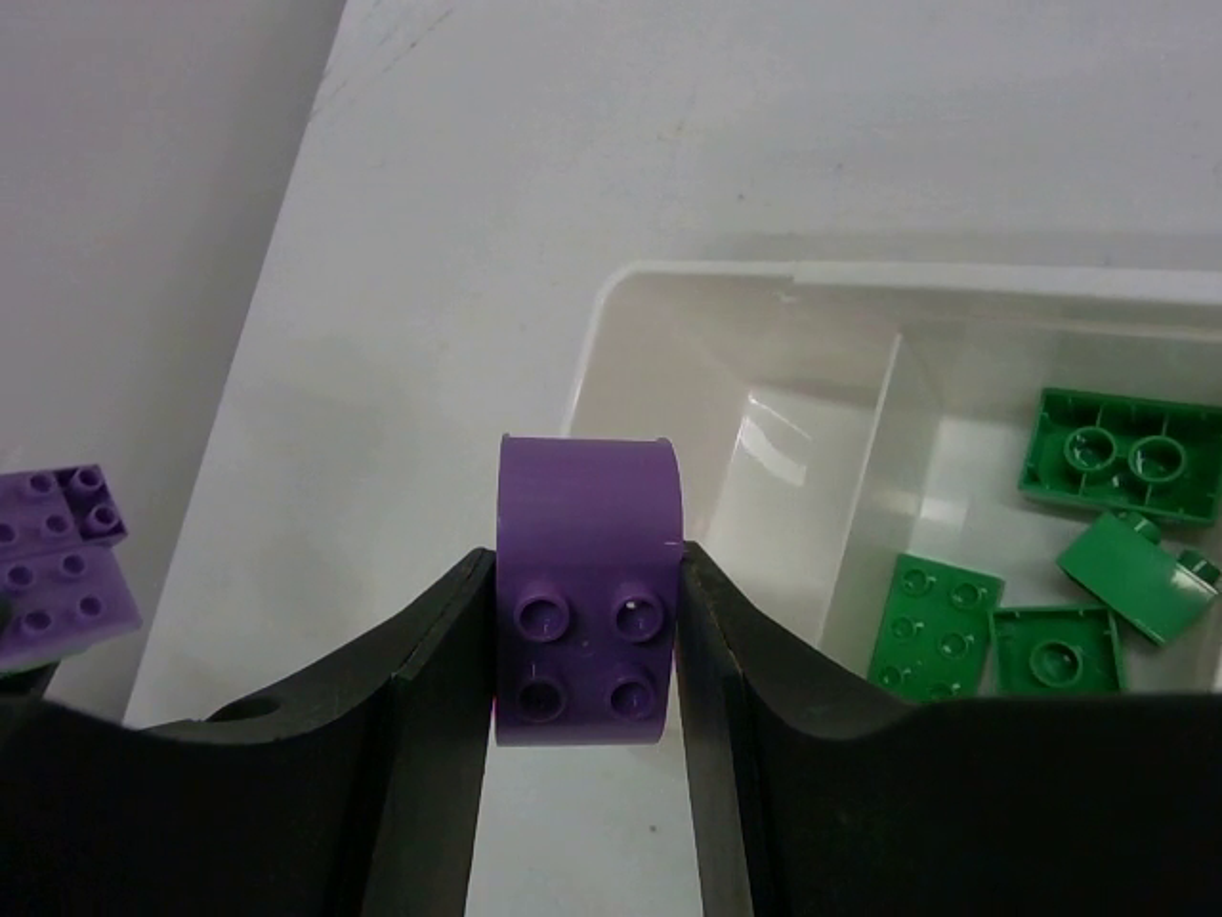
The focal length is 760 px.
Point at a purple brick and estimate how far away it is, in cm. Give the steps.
Location: (69, 597)
Edge pixels: (51, 553), (72, 652)
Apparent span = √((72 − 51)² + (652 − 553)²) = 101 px
True span ≈ 3.5 cm
Distance from the camera = focal length × true span / apparent span = 760 × 3.5 / 101 = 26.3 cm
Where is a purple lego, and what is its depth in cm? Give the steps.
Location: (587, 507)
Edge pixels: (589, 442), (589, 742)
Apparent span = 742 − 442 = 300 px
True span ≈ 5.4 cm
Distance from the camera = focal length × true span / apparent span = 760 × 5.4 / 300 = 13.7 cm
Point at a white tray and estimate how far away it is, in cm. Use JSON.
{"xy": [842, 405], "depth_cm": 28.5}
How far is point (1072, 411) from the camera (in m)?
0.221
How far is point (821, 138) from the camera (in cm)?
31.8
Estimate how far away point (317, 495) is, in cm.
48.0
